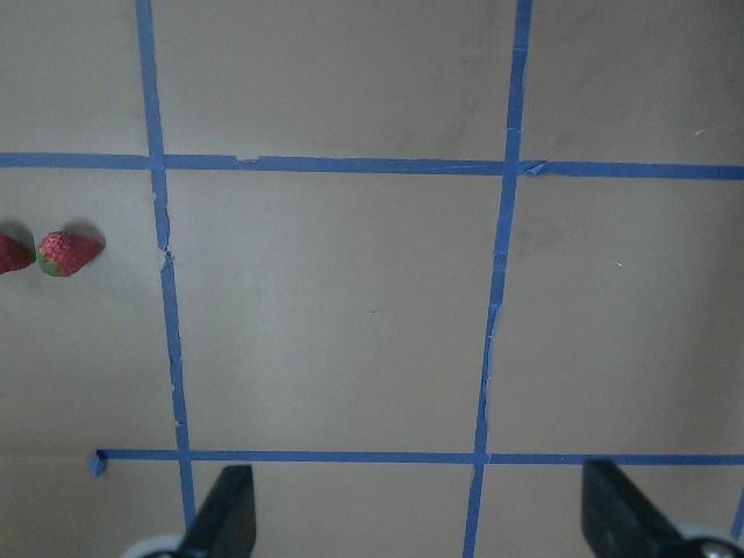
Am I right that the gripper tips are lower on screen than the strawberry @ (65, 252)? yes
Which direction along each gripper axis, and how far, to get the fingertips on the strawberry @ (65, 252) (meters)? 0.221 metres to the left, 0.055 metres up, 0.206 metres forward
